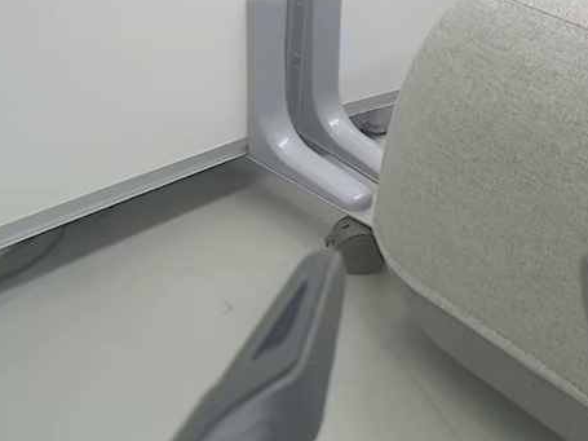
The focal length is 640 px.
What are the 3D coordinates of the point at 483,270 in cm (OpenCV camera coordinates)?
(12.3, 3.3, 40.2)

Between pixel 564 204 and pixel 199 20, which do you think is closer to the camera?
pixel 564 204

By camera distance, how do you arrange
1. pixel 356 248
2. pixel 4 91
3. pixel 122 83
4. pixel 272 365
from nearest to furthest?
pixel 272 365
pixel 4 91
pixel 122 83
pixel 356 248

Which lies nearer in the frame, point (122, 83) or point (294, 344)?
point (294, 344)

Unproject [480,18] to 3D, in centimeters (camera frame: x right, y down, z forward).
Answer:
(11.3, -12.6, 37.8)

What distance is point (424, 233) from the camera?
43.9 cm

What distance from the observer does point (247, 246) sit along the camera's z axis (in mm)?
689

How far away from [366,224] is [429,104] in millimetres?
245

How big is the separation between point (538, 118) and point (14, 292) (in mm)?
487

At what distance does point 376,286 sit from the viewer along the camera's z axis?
64.5 cm

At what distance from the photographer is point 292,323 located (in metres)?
0.09

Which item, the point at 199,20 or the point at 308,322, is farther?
the point at 199,20

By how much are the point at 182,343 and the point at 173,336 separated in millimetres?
12

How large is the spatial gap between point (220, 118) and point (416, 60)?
0.28m

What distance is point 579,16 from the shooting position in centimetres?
33.3

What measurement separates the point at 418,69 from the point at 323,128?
31.2 centimetres

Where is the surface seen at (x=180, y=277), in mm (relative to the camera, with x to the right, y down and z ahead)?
(-101, 54, 650)

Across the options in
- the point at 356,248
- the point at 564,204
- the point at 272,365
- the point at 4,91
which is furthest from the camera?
the point at 356,248

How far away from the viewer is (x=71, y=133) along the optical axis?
0.58 m

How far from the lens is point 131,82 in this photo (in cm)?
58.8

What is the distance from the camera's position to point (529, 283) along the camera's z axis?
1.232 ft

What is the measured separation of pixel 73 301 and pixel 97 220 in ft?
0.38

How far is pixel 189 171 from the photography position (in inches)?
26.68
